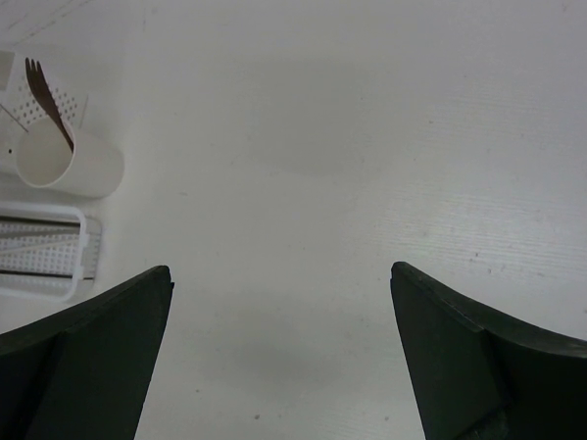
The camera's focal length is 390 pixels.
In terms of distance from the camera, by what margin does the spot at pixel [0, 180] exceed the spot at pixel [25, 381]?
approximately 43.4 centimeters

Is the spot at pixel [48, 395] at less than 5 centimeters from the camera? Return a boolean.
false

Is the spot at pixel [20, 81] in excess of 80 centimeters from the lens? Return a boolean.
false

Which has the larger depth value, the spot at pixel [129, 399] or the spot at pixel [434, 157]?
the spot at pixel [434, 157]

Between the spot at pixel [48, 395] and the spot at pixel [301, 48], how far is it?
approximately 42.9 centimeters

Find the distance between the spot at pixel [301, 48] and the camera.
approximately 43.4 centimeters

